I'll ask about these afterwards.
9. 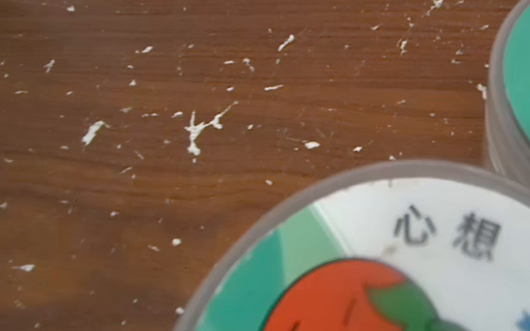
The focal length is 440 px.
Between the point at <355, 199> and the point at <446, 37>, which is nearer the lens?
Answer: the point at <355, 199>
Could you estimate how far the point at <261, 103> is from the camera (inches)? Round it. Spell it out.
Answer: ten inches
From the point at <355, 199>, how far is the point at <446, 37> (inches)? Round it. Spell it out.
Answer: seven inches
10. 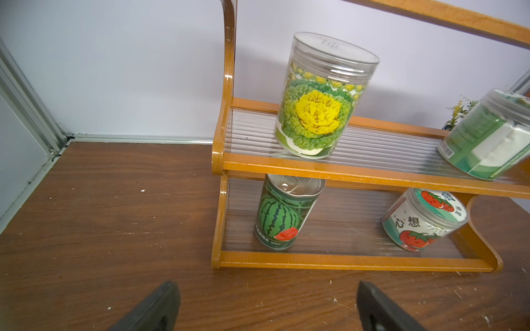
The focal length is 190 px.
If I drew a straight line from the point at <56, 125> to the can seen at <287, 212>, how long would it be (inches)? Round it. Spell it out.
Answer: twenty-one inches
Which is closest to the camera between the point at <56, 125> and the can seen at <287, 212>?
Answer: the can seen at <287, 212>
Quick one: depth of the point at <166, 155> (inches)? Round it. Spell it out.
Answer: seventeen inches
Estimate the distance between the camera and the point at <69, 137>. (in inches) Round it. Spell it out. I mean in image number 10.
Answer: seventeen inches
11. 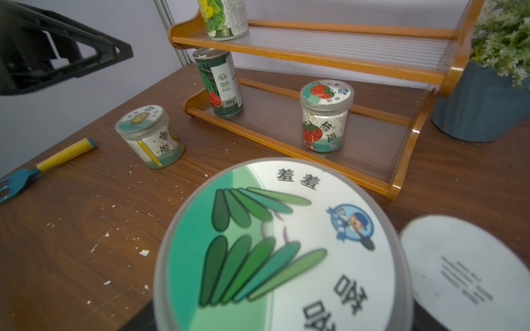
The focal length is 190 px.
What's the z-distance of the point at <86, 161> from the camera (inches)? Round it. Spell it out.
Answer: seventeen inches
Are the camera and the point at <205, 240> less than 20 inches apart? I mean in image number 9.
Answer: yes
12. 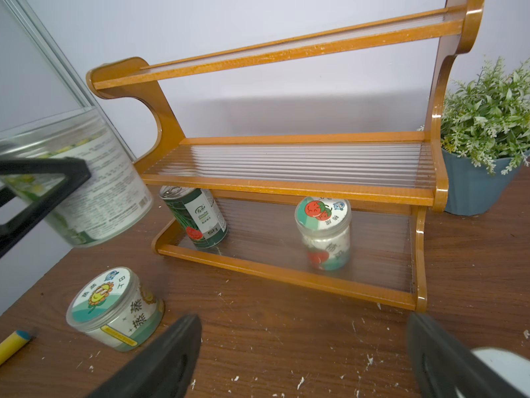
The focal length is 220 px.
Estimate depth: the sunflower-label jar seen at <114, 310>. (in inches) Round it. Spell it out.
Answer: thirteen inches
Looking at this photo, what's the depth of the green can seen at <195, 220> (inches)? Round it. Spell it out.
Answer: sixteen inches
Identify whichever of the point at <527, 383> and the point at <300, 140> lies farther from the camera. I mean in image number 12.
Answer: the point at <300, 140>
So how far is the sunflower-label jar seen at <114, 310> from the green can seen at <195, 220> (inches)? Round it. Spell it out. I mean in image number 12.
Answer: six inches
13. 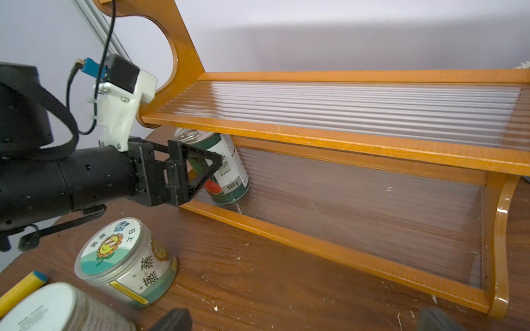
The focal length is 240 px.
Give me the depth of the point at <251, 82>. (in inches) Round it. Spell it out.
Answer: sixteen inches
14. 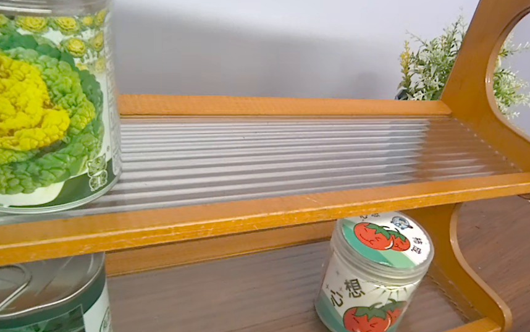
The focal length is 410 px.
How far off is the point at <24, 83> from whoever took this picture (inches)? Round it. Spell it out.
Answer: seven inches
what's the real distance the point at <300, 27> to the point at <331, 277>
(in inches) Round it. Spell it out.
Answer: thirteen inches
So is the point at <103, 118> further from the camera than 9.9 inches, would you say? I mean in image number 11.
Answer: yes
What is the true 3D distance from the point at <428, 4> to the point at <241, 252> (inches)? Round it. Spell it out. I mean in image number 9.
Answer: eight inches
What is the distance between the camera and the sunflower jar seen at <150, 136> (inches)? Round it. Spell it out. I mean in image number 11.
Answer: thirteen inches
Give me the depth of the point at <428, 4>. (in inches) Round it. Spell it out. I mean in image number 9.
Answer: nine inches
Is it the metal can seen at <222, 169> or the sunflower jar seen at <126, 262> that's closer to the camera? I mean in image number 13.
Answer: the sunflower jar
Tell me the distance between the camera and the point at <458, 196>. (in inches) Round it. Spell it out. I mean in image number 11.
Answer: eleven inches
